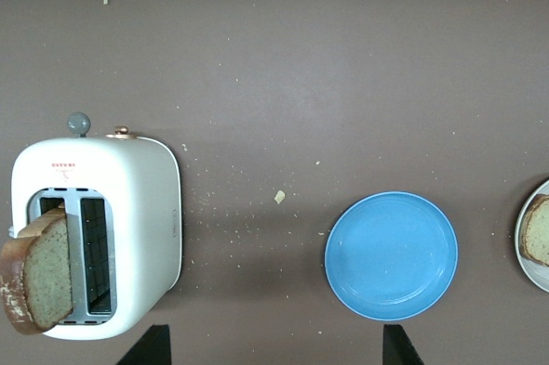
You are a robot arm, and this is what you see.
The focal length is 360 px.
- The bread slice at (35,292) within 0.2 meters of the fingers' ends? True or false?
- false
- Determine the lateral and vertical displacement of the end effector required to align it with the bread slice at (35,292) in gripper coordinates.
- left: 0.232 meters, then down: 0.039 meters
